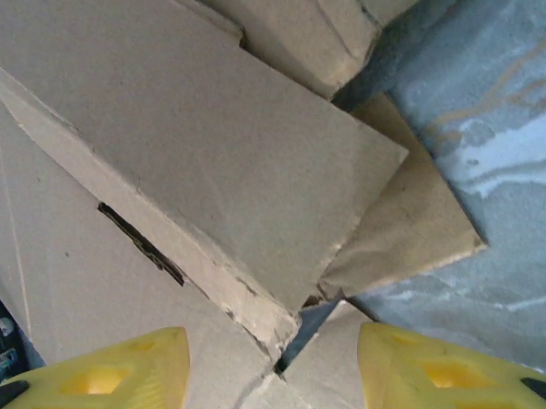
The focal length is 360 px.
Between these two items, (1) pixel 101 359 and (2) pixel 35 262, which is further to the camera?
(2) pixel 35 262

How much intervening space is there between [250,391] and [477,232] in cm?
12.7

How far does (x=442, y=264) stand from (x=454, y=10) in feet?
0.185

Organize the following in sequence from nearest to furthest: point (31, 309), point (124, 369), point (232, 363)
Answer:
point (124, 369) < point (232, 363) < point (31, 309)

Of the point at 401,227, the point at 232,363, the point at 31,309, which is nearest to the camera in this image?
the point at 401,227

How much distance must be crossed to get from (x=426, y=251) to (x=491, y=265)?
14 mm

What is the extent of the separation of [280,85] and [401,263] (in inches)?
2.16

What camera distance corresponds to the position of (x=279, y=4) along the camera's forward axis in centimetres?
8.8

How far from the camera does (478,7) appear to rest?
69 millimetres

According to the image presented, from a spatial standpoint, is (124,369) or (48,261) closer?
(124,369)

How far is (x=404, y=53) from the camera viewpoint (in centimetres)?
7.9

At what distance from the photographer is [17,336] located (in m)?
0.441

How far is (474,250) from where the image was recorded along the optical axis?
8.2 centimetres

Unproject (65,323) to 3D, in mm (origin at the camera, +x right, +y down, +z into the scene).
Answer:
(-179, 103, 306)

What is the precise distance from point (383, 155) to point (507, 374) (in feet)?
0.152

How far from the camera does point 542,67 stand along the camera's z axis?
6.6cm

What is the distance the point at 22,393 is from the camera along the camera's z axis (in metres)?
0.061

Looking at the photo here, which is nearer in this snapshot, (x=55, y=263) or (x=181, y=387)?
(x=181, y=387)

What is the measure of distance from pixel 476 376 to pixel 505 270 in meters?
0.026

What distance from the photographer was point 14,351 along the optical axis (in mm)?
443

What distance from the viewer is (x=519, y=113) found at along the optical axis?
0.070m

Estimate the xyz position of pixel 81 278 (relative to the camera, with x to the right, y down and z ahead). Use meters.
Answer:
(-0.132, 0.051, 0.246)

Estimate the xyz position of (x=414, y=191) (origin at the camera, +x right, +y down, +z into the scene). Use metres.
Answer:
(0.034, -0.003, 0.086)
